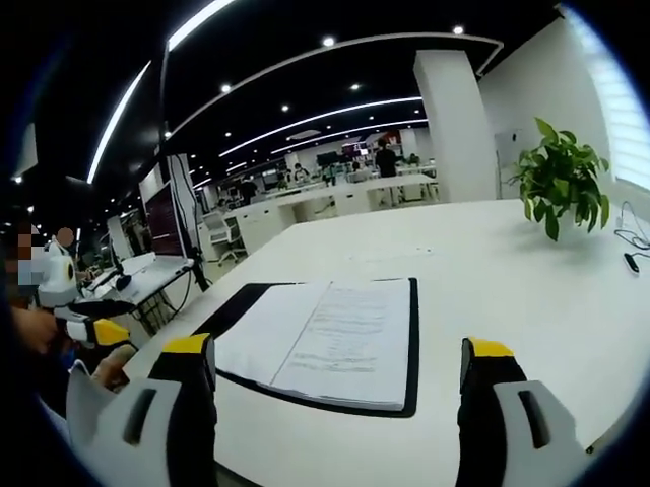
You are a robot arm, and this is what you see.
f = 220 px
### So how far away from us is point (324, 421) in this picture?
around 0.20 m

### Which is the more faraway one, point (370, 223) or point (291, 183)?
point (291, 183)

### Of point (407, 197) and point (473, 110), which sits deeper in the scene?
point (407, 197)

### Compare point (300, 213) with point (250, 156): which one is closer to the camera?
point (300, 213)

### Taking depth into account, what's the distance between point (250, 156) and point (473, 110)?
around 5.49 m

